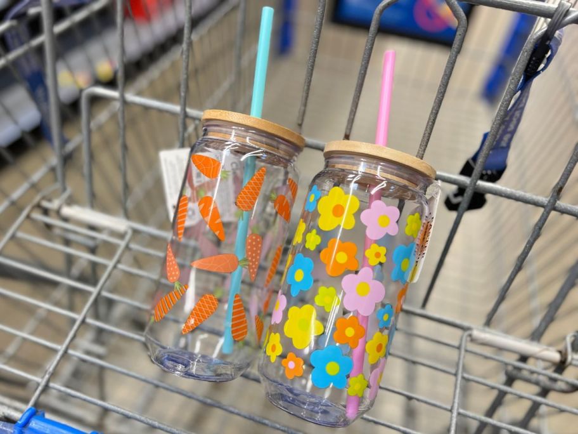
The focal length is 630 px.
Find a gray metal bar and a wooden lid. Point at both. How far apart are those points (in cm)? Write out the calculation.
Gray metal bar: at (485, 155), depth ≈ 37.4 cm
Wooden lid: at (379, 154), depth ≈ 33.1 cm
Offset across the image ≈ 6.8 cm
Depth offset = 37.4 − 33.1 = 4.3 cm
Straight-line distance = √(offset across the image² + depth offset²) = √(6.8² + 4.3²) = 8.0 cm
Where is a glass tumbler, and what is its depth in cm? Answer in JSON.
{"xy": [348, 280], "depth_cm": 34.3}
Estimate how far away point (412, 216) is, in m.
0.349
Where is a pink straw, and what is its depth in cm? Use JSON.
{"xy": [374, 197], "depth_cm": 34.1}
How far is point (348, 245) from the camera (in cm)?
34.1
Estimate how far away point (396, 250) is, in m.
0.344
